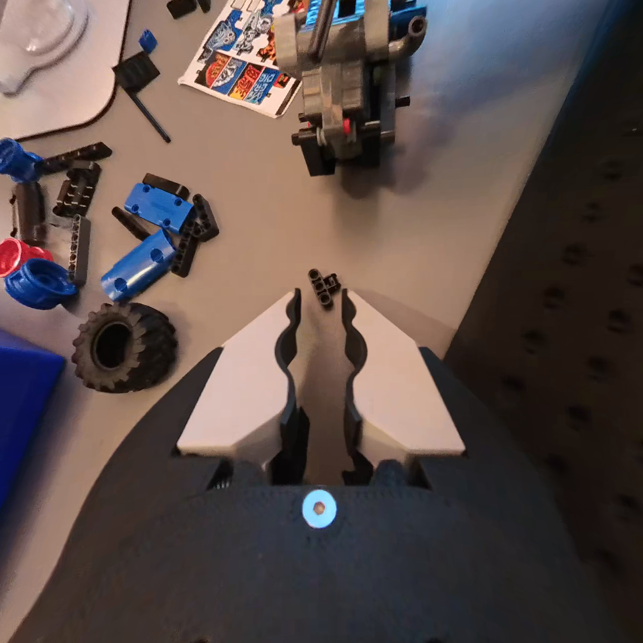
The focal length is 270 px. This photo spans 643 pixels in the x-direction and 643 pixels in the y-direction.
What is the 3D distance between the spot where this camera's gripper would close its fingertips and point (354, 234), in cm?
4.4

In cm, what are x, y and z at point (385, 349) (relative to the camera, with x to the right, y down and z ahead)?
(2.2, 1.0, 9.3)

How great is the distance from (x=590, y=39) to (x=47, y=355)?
381 mm

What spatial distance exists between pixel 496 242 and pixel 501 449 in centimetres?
12.1

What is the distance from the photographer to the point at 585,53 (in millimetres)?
152

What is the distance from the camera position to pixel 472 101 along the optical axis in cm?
16.2

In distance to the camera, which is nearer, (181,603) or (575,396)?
(181,603)

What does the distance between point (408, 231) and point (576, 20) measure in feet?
0.516

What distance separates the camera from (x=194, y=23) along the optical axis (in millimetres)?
229

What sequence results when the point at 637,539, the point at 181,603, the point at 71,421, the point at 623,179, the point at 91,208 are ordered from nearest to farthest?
the point at 181,603
the point at 637,539
the point at 623,179
the point at 71,421
the point at 91,208

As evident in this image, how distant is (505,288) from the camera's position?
125 millimetres

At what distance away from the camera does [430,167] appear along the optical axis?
0.161 metres

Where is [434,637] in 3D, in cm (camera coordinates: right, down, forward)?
(1.5, 4.3, 3.6)

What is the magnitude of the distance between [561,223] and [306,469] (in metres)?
0.172

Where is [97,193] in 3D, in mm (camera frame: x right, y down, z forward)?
(-179, -103, 217)

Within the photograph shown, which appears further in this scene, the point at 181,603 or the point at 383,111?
the point at 383,111

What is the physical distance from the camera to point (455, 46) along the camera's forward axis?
6.74 inches

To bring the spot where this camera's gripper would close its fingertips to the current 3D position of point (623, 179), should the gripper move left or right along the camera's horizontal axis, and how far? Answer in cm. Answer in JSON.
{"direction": "right", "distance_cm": 13.3}

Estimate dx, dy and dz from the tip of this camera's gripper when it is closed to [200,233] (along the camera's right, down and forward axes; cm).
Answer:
(-8.3, -4.4, 3.2)

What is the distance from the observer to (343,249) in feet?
0.535

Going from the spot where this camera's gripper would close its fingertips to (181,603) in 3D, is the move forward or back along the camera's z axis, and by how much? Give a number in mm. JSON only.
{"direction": "back", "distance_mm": 113}

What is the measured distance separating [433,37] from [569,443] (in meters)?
0.245

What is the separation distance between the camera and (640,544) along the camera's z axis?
0.316ft

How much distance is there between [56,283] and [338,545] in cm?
25.5

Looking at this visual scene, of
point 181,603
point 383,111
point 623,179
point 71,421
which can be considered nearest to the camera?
point 181,603

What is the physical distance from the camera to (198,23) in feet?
0.747

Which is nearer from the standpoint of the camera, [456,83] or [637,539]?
[637,539]
